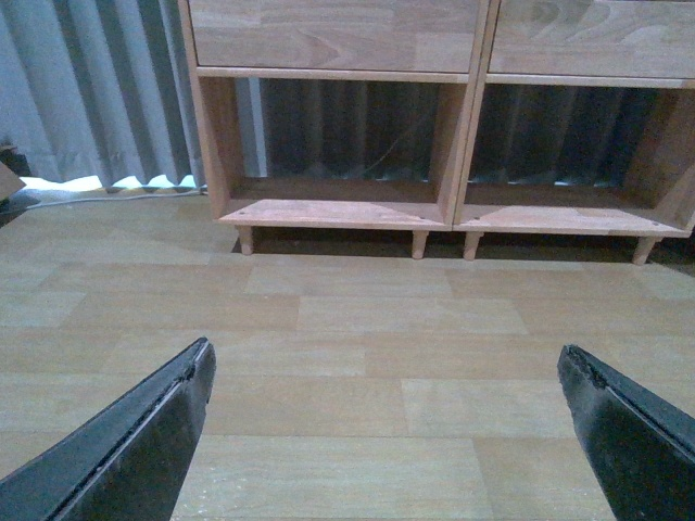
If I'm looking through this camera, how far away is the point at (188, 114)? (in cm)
The camera is 129.8 centimetres from the point at (188, 114).

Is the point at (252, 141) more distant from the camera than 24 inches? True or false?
True

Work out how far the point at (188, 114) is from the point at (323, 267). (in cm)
I'd say 64.0 centimetres.

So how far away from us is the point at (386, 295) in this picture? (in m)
Approximately 1.040 metres.

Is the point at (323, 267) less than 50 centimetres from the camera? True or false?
False

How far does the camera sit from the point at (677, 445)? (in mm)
I'd say 70 millimetres.

